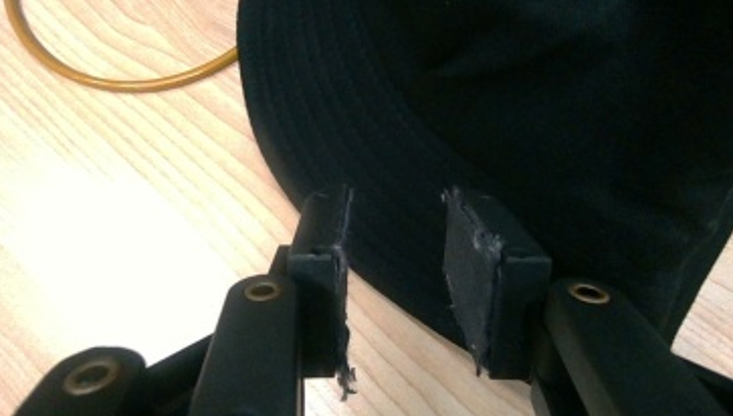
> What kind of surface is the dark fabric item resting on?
The dark fabric item is resting on a light wood-grain surface.
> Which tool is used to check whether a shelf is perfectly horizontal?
A spirit level is used to check whether a shelf is perfectly horizontal.
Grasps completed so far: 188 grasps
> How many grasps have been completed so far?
So far, 188 grasps have been completed.
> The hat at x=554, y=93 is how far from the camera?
Along the camera's viewing axis, the hat at x=554, y=93 is 5.0 inches out.
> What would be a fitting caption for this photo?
A robot gripper reaches toward a dark fabric hat on a wooden tabletop.
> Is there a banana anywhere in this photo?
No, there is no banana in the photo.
